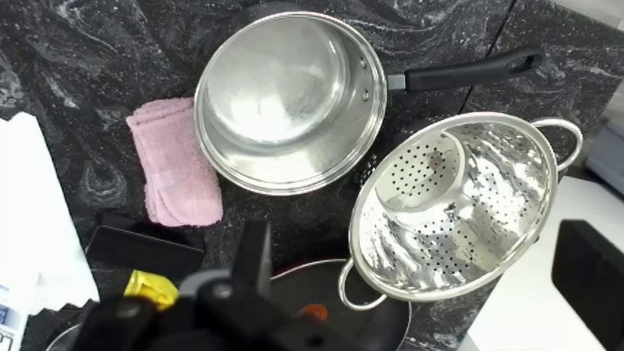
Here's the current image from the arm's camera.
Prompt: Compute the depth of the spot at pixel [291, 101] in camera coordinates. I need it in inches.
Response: 22.5 in.

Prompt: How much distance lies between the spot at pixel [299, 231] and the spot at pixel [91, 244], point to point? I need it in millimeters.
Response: 246 mm.

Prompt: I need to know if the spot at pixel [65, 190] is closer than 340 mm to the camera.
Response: No.

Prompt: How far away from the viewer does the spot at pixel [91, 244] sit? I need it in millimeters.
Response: 572 mm.

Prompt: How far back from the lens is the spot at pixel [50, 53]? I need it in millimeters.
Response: 487 mm.

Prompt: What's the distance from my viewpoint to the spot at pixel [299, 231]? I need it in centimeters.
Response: 67.6 cm.

